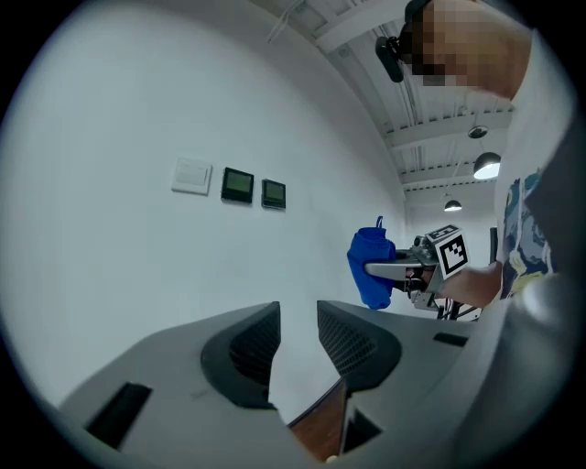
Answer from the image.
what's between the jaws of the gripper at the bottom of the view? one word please nothing
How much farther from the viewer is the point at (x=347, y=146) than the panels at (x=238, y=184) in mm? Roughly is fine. Around 522 mm, I think.
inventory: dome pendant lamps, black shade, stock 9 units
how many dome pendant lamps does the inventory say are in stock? the inventory lists 9 units in stock.
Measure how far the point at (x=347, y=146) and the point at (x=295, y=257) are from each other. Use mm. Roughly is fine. That's roughly 916 mm.
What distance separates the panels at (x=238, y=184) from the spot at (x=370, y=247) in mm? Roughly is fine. Best guess: 352 mm.
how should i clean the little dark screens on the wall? wipe them gently with something soft and dry so they don't get scratched or wet.
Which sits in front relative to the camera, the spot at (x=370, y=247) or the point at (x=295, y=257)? The spot at (x=370, y=247) is closer to the camera.
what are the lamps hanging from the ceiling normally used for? they're used to light up the room.
